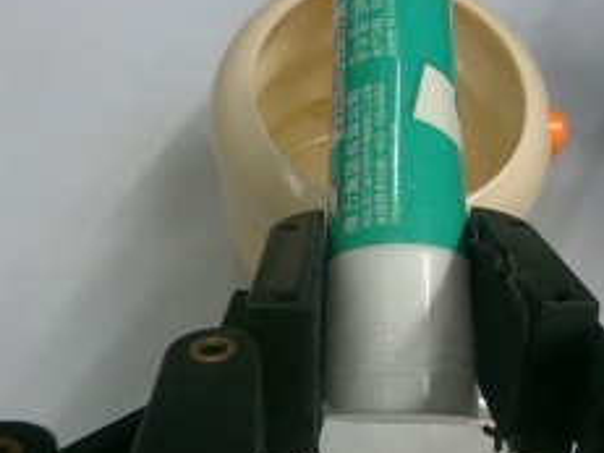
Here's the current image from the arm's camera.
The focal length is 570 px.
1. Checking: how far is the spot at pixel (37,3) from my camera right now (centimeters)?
28.7 centimeters
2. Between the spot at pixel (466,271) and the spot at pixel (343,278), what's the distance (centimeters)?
2.1 centimeters
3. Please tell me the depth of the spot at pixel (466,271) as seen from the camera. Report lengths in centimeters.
9.3 centimeters
